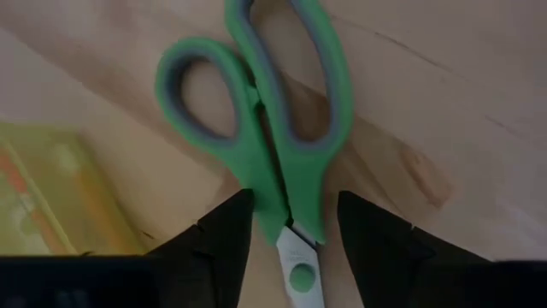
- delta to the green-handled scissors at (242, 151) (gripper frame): left 2 cm; up 2 cm; forward 1 cm
